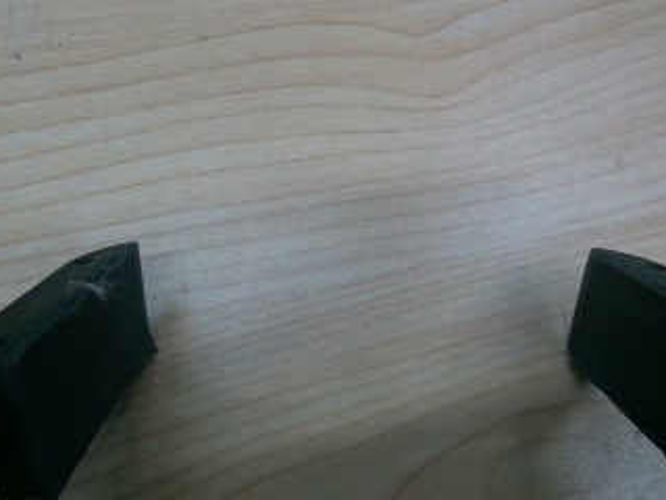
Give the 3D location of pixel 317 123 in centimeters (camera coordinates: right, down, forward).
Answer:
(-0.4, -3.4, 12.2)

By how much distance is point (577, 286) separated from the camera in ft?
0.347

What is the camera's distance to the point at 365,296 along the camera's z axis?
4.02 inches

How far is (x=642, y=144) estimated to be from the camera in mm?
124

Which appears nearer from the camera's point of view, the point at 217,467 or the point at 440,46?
the point at 217,467

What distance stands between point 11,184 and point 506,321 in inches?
4.91

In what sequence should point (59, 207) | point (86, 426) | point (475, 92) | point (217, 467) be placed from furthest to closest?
point (475, 92)
point (59, 207)
point (217, 467)
point (86, 426)

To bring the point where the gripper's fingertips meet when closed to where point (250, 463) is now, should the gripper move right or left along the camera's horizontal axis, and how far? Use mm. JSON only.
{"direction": "left", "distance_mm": 21}

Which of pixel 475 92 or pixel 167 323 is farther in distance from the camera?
pixel 475 92

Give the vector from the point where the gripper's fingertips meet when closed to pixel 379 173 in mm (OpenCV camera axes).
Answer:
(7, -27, 3)

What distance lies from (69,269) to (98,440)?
0.037m

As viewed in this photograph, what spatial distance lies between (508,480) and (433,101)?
0.095 meters

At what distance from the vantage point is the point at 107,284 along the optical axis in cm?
7.2

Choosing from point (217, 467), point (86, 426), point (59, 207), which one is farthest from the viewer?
point (59, 207)

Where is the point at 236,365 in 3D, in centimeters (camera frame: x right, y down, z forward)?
(-2.1, 2.4, 9.5)

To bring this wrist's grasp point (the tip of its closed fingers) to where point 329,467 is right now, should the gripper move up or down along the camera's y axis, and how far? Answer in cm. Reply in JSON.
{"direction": "down", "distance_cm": 3.5}

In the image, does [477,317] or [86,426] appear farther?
[477,317]

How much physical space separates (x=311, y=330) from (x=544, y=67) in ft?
0.342

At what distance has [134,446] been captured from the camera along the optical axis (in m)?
0.087

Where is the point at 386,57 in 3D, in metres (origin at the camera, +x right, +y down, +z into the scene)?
(0.016, -0.057, 0.134)

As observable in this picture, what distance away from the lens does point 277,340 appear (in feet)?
0.319

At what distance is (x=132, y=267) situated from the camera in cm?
8.0

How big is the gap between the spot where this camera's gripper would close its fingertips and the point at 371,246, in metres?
0.011

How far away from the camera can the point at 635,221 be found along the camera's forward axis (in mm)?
114

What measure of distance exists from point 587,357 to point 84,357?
0.298 feet

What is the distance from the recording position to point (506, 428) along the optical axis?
92 mm
